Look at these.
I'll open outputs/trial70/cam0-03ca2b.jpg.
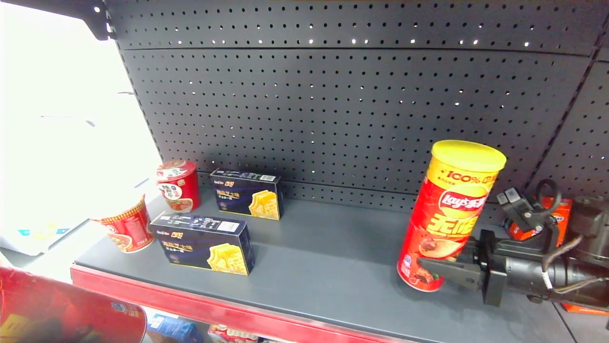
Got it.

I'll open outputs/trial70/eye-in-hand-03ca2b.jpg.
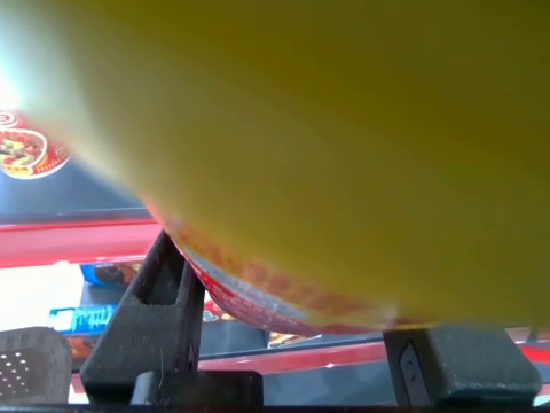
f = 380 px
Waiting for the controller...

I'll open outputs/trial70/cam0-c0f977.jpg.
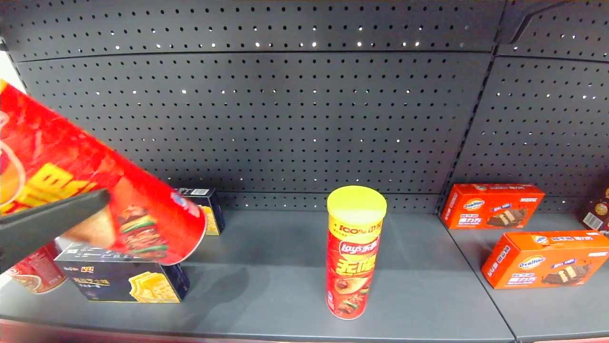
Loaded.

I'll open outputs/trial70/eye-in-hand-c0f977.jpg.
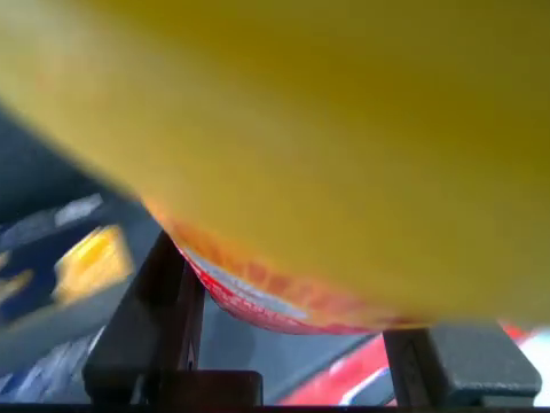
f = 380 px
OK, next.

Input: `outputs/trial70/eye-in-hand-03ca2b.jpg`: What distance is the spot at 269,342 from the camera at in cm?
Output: The camera is 64.6 cm from the spot at 269,342.
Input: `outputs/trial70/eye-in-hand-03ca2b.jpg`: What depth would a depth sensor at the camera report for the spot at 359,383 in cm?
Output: Close to 70.8 cm.
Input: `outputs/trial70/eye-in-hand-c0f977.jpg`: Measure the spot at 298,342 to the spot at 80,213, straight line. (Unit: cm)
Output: roughly 25.0 cm
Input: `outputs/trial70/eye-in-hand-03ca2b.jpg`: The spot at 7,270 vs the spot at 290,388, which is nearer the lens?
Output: Pretty sure it's the spot at 7,270.
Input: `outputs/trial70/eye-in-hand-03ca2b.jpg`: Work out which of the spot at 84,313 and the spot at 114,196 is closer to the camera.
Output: Going with the spot at 114,196.
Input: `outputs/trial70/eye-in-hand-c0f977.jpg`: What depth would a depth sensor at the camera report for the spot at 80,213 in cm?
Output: Looks like 35.7 cm.
